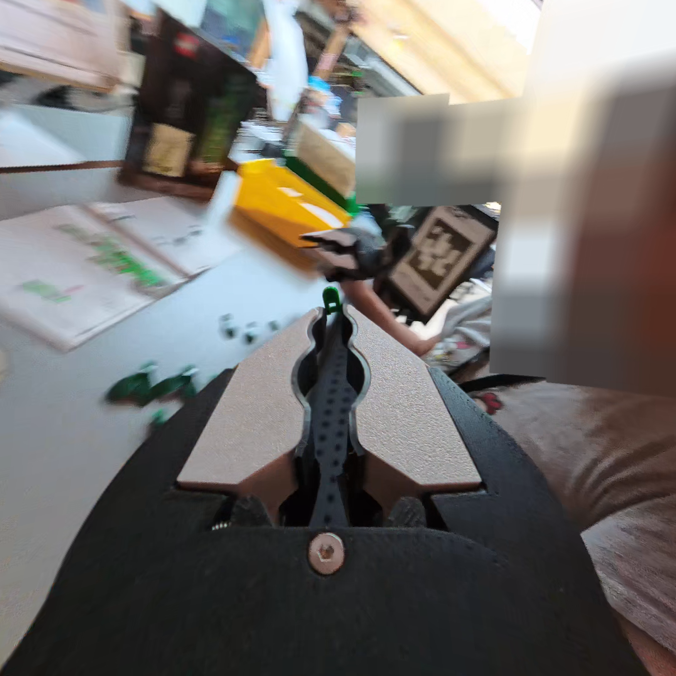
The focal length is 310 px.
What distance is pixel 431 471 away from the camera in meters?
0.07

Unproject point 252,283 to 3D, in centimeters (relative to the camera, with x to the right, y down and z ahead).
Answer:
(-15.5, -10.0, 56.6)

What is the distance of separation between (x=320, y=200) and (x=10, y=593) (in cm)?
92.9

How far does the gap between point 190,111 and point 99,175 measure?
7.61 inches

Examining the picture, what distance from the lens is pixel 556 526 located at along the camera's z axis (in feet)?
0.19

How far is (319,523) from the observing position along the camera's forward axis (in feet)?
0.97

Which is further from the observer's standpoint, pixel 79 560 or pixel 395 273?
pixel 395 273

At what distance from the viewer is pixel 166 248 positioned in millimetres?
488

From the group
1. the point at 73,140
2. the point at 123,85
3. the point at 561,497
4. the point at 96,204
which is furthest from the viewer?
the point at 73,140

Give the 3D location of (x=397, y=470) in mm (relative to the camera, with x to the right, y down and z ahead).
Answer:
(13, 28, 66)

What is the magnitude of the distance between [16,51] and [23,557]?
0.52m

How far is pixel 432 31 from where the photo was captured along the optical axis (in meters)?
4.93

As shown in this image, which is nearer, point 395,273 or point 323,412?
point 323,412

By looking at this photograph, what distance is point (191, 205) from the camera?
64.1 centimetres

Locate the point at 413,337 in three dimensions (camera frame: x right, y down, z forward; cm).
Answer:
(16.5, -0.1, 67.4)

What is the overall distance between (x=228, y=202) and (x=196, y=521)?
82.9cm

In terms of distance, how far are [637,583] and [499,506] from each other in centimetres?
29.7

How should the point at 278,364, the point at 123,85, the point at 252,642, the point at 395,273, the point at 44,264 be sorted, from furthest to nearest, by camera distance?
the point at 395,273, the point at 123,85, the point at 44,264, the point at 278,364, the point at 252,642

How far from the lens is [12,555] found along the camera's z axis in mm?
191

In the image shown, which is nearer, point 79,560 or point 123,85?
point 79,560

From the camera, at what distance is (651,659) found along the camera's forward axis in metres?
0.21

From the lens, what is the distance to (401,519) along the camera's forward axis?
58mm

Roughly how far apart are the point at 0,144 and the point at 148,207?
0.610 feet
